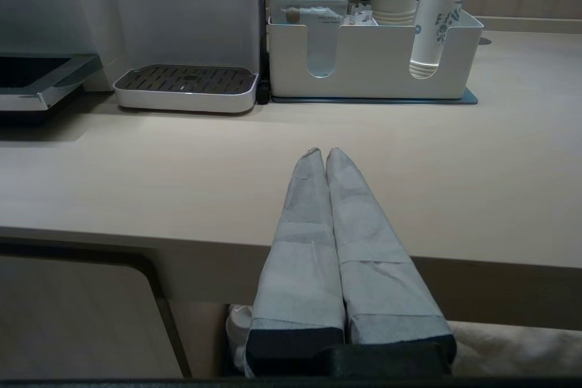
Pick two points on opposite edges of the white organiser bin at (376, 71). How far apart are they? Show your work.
Real size ≈ 9.9 cm
Edge pixels: (375, 26), (378, 98)
Apparent size = √((378 − 375)² + (98 − 26)²) = 72 px
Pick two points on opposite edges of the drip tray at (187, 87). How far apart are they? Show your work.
Real size ≈ 19.1 cm
Edge pixels: (114, 85), (253, 90)
Apparent size = √((253 − 114)² + (90 − 85)²) = 139 px
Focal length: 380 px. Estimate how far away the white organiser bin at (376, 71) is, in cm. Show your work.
Distance from the camera = focal length × real size / apparent size = 380 × 9.9 / 72 = 52.2 cm
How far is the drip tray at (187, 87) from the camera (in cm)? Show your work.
Distance from the camera = focal length × real size / apparent size = 380 × 19.1 / 139 = 52.2 cm
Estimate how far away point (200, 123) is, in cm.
48.8
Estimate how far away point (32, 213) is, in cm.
35.1
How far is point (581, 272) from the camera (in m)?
0.310
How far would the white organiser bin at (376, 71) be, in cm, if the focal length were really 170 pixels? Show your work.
Distance from the camera = focal length × real size / apparent size = 170 × 9.9 / 72 = 23.4 cm
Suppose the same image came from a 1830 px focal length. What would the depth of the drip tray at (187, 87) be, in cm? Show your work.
Distance from the camera = focal length × real size / apparent size = 1830 × 19.1 / 139 = 251.5 cm
